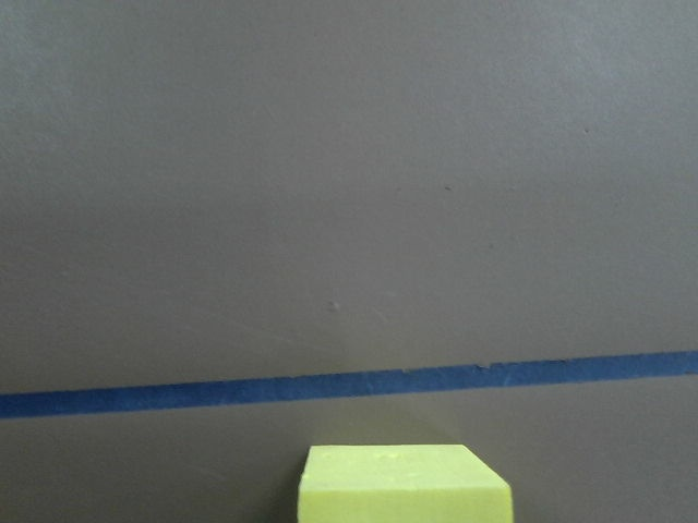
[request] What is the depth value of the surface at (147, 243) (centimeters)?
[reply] Depth: 21.5 cm.
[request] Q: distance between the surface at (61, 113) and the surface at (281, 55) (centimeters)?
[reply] I get 10.0 cm.
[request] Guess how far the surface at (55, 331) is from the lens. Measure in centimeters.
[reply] I'd say 21.0 cm.
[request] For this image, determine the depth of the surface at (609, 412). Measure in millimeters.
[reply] The surface at (609, 412) sits about 208 mm away.
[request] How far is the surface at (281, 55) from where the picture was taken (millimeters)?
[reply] Approximately 228 mm.
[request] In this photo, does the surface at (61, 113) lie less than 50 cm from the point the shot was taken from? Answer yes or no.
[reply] yes
